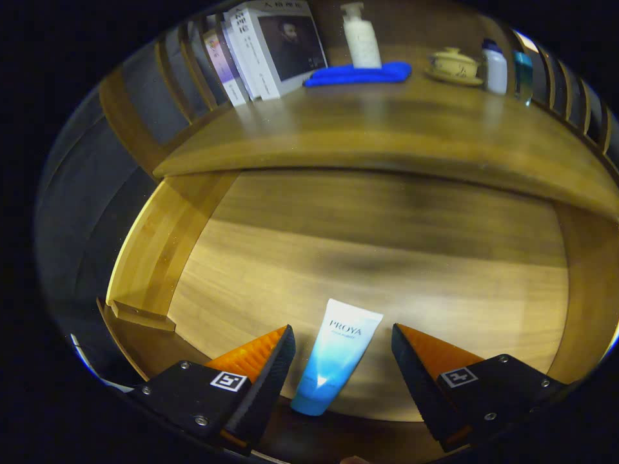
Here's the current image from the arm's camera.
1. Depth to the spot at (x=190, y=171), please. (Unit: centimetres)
17.7
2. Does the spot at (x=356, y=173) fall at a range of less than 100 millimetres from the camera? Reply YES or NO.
NO.
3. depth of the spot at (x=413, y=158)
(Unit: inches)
3.7
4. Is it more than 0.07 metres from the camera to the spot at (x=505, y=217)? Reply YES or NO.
YES.
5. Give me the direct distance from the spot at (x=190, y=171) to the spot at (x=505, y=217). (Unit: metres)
0.347
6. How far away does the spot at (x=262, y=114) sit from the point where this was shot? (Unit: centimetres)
19.8
